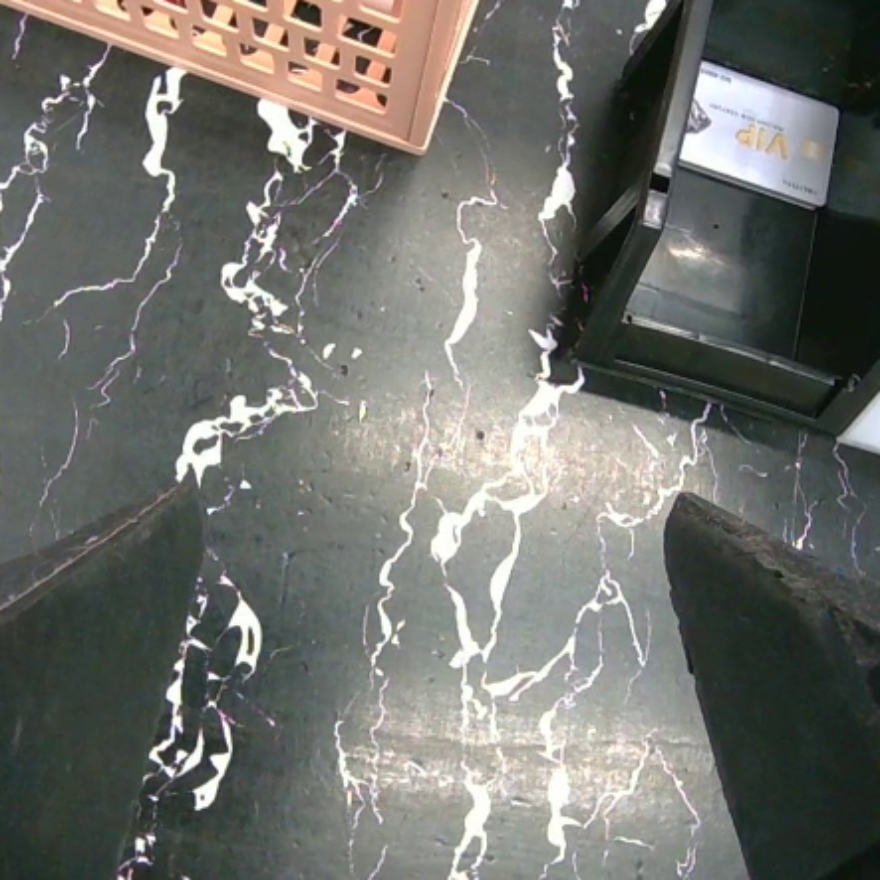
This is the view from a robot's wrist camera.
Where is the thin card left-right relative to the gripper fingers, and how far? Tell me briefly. About 15.2 cm to the right, I think.
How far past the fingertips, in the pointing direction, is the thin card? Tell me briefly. Close to 25.4 cm.
